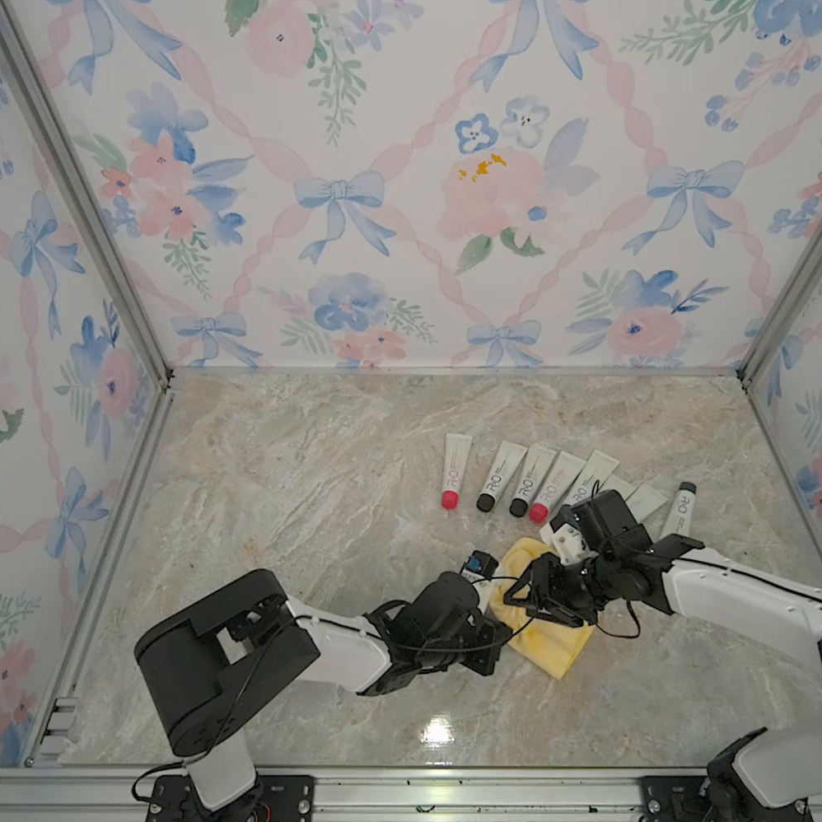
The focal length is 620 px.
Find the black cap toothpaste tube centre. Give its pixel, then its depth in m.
(538, 460), 1.085 m
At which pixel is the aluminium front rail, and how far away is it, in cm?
(589, 819), 77.2 cm
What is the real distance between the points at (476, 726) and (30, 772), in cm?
59.9
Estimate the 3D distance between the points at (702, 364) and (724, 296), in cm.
17.5
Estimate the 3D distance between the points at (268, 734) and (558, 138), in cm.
93.7
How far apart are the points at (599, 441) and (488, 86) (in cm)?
61.4
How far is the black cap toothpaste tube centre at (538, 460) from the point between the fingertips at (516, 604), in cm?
30.1
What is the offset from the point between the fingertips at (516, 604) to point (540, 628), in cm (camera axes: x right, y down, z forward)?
3.5, 3.4, 0.0
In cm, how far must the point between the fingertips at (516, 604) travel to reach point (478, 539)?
15.5
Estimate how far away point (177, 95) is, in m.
0.87
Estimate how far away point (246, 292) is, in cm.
112.5
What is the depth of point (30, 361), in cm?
86.1
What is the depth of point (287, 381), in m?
1.22
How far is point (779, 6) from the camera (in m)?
0.78
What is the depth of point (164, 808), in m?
0.75
